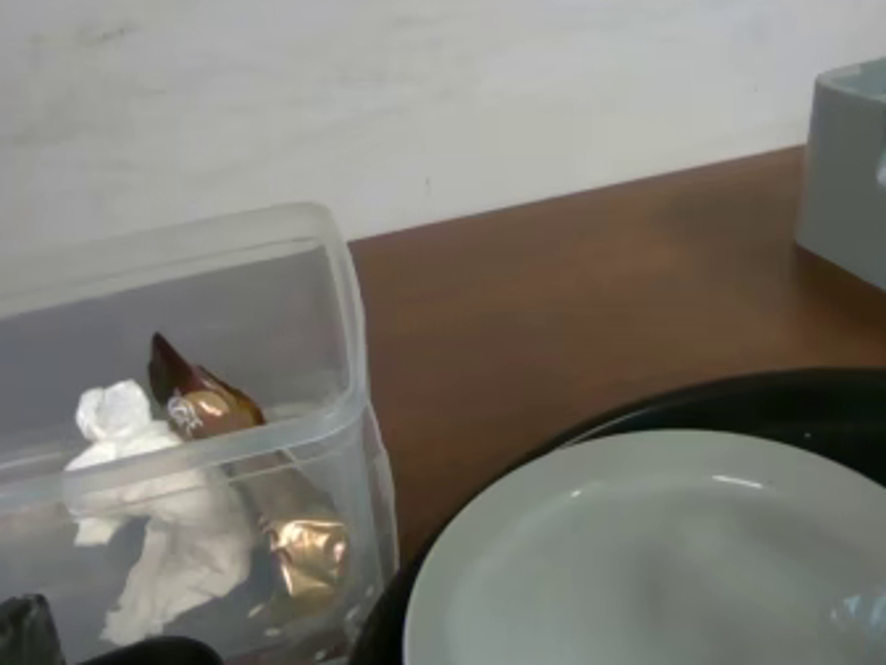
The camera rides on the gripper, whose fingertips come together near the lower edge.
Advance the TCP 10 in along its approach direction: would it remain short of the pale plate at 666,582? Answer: no
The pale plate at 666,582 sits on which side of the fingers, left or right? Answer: Pretty sure it's right.
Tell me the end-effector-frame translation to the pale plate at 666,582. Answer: It's 2.6 in to the right, 5.7 in down and 6.7 in forward.
